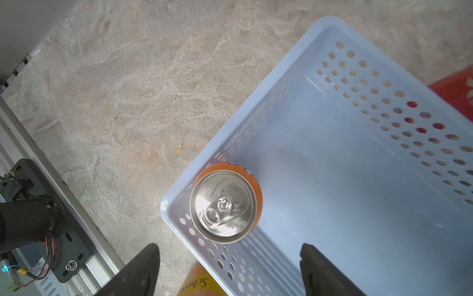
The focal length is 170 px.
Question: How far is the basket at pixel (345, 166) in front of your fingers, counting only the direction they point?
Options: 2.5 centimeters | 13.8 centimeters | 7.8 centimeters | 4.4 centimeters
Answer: 13.8 centimeters

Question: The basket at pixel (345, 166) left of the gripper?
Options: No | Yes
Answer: No

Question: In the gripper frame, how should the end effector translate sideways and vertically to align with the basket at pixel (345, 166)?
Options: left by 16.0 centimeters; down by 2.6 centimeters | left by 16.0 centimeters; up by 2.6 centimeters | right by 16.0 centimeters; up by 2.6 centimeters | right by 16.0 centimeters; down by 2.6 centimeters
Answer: right by 16.0 centimeters; down by 2.6 centimeters

